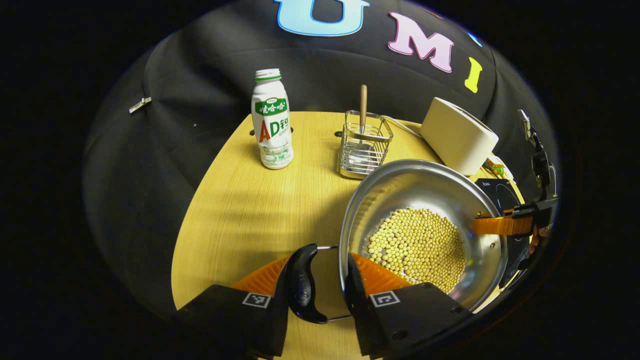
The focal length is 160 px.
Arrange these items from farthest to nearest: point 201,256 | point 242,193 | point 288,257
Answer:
point 242,193
point 201,256
point 288,257

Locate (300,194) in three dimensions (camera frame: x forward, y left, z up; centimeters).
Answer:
(25.7, 3.7, -2.0)

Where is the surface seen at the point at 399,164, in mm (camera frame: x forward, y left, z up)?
(190, -97, 28)

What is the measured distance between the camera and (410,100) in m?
0.551

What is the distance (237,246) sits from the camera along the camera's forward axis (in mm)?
181

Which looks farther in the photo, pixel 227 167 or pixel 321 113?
pixel 321 113

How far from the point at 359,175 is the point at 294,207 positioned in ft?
0.419

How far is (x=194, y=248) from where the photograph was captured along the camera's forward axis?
0.160 m

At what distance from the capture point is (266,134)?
0.741 ft

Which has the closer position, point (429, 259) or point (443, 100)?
point (429, 259)

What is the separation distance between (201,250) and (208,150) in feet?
1.791

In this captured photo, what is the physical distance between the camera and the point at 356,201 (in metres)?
0.147

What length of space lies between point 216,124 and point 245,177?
16.47 inches

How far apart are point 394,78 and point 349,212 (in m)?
0.655

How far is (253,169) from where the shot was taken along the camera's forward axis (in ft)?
0.939

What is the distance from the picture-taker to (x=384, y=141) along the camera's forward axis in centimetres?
22.2

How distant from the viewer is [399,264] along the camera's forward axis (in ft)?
0.536

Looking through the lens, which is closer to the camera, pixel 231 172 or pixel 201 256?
pixel 201 256

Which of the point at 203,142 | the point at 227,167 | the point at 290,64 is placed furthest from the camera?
the point at 203,142

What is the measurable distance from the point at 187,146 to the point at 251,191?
49.8 cm

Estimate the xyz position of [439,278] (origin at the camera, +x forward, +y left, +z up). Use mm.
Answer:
(141, -165, -152)

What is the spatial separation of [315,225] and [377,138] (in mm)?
166

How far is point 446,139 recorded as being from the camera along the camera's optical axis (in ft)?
1.083
